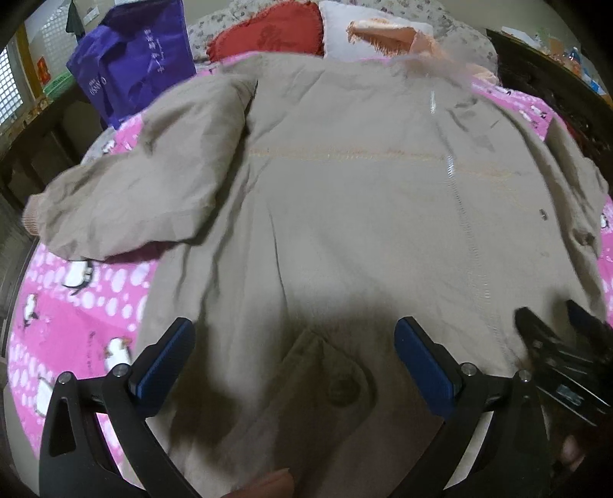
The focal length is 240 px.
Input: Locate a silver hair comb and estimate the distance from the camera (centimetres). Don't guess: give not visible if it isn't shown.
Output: not visible
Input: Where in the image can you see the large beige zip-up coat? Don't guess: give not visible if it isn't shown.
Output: <345, 214>
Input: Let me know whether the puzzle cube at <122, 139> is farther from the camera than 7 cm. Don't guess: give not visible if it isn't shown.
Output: not visible
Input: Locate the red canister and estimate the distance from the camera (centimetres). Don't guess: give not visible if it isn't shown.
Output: not visible
